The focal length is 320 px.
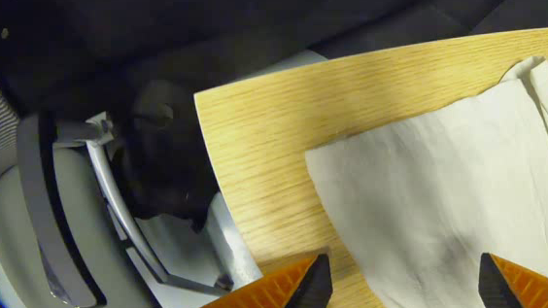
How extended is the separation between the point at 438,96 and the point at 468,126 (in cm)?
3.2

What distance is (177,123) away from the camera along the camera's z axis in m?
0.603

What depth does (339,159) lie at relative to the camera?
0.172 m

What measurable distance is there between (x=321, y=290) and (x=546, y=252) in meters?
0.170

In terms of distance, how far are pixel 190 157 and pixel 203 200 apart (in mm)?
157

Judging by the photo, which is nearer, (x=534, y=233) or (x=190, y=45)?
(x=534, y=233)

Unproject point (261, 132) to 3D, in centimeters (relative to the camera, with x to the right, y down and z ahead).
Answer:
(-0.7, -1.3, 17.7)

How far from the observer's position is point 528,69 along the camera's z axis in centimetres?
17.9

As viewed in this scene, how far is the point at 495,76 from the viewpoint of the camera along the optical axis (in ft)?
0.598

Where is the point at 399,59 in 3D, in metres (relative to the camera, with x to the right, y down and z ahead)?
(0.081, -0.073, 0.185)

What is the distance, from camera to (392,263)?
0.158m

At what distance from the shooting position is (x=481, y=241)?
0.511 ft

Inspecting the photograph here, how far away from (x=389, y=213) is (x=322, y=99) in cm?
8.6

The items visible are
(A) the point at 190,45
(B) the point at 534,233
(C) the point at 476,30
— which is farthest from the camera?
(A) the point at 190,45

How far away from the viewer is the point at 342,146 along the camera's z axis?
0.173 m

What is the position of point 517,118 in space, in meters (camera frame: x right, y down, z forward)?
(0.174, -0.028, 0.171)

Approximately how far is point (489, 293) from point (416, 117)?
12.7cm

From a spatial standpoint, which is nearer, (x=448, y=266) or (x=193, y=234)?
(x=448, y=266)

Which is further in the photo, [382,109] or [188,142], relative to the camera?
[188,142]

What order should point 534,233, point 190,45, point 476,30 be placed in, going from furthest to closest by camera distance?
point 190,45
point 476,30
point 534,233

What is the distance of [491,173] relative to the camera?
16.5 cm

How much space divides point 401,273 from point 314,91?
13.3 centimetres

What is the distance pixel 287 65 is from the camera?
92.1 centimetres
